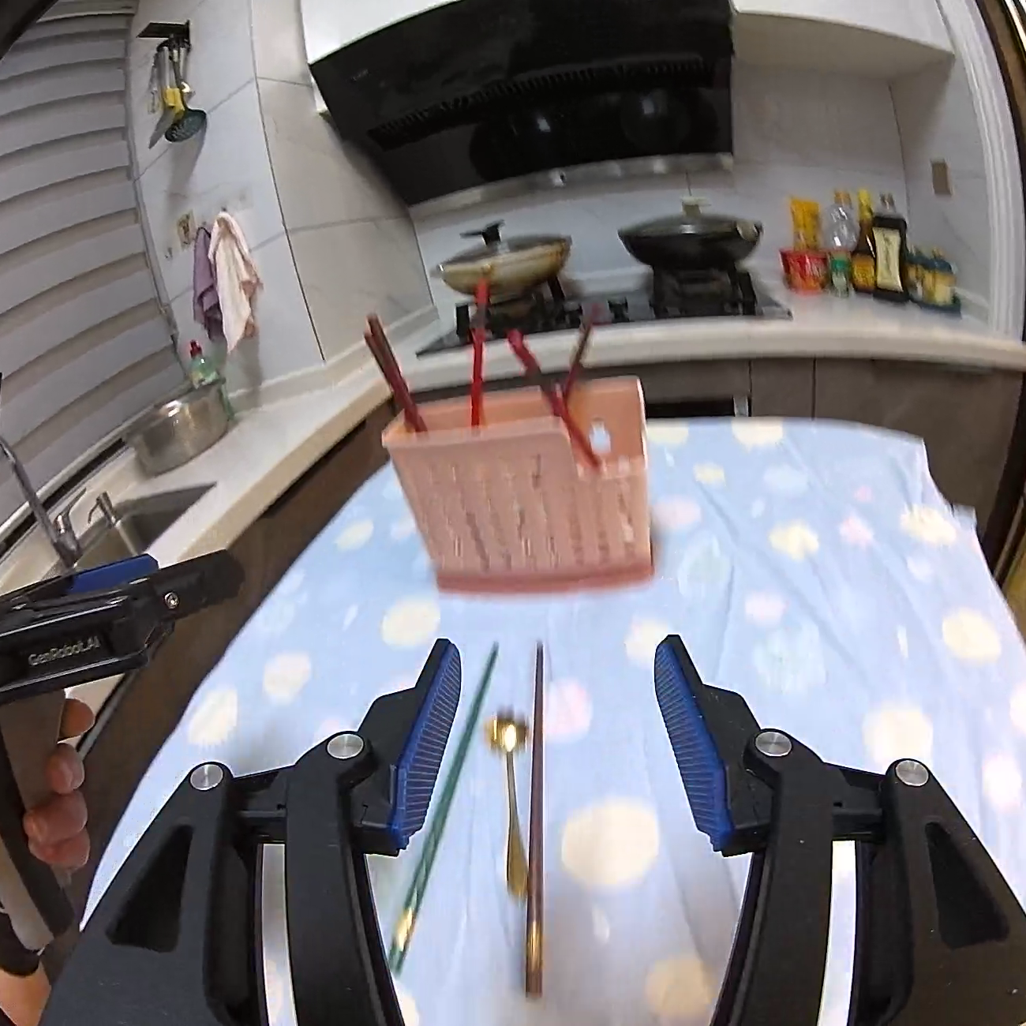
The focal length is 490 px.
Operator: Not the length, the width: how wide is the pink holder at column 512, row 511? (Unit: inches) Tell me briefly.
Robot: Maybe 7.0 inches.
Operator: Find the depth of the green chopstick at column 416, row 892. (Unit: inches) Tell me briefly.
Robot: Approximately 8.1 inches.
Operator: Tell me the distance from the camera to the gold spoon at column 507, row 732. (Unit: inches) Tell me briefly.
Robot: About 11.2 inches from the camera.
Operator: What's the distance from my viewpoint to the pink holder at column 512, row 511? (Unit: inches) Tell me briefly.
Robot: Its depth is about 13.8 inches.
